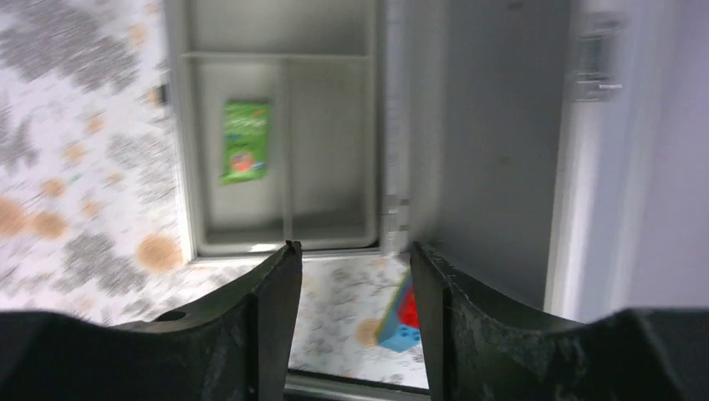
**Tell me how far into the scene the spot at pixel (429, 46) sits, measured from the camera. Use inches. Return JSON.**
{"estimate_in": 10.6}

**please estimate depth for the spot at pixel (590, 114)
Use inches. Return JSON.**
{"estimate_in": 5.2}

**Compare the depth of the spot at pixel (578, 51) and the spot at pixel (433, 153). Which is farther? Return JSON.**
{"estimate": "spot at pixel (433, 153)"}

